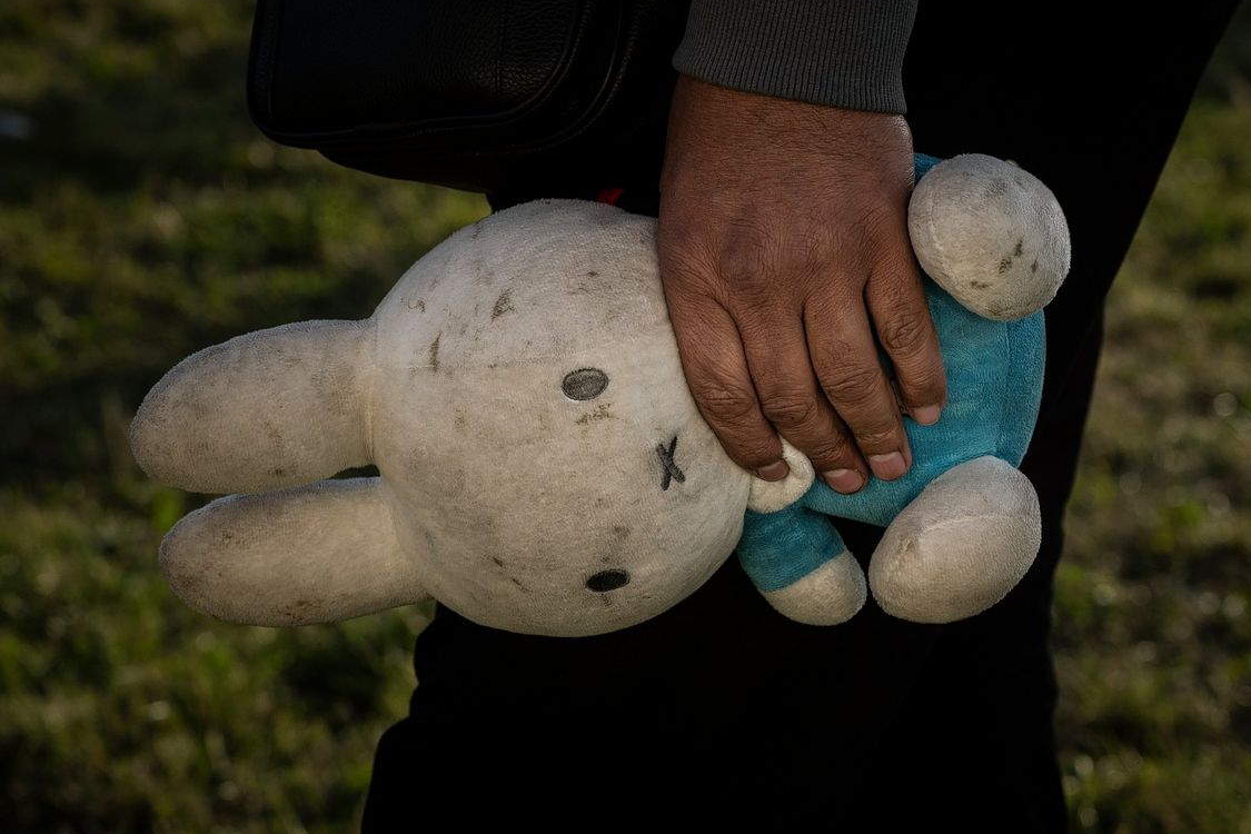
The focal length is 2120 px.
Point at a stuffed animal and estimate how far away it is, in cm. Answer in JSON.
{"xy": [595, 440], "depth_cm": 75.7}
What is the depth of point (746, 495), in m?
0.808
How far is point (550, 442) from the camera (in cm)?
75.5
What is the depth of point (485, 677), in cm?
88.7
